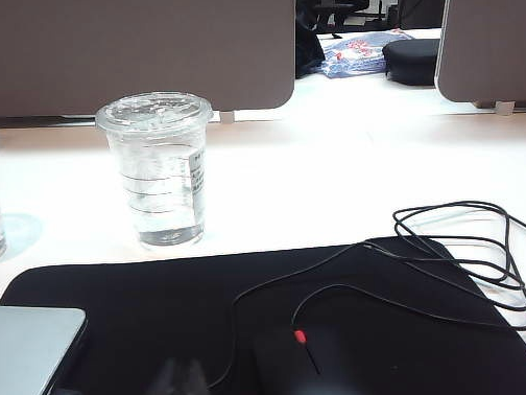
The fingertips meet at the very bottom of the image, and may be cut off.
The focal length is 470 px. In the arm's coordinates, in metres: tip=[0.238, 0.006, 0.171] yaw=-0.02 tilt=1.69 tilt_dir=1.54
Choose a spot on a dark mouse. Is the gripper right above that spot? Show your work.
Dark mouse: pixel (317, 392)
Spot straight below the gripper: below the picture
Error right in the picture ≈ 0.047 m
Error up in the picture ≈ 0.112 m
Picture right, in the arm's axes = (cos(yaw), sin(yaw)) = (cos(-0.02), sin(-0.02)) = (1.000, -0.020)
Picture up, in the arm's axes = (-sin(yaw), cos(yaw)) = (0.020, 1.000)
Move = error right * picture right + error up * picture up = 0.047 * (1.000, -0.020) + 0.112 * (0.020, 1.000) = (0.049, 0.111) m
Target = tip + move = (0.238, 0.006) + (0.049, 0.111) = (0.287, 0.117) m
Length of the move = sqrt(0.049^2 + 0.111^2) = 0.121 m
Lined up (within 0.02 m)? 0.121 >= 0.02, so no
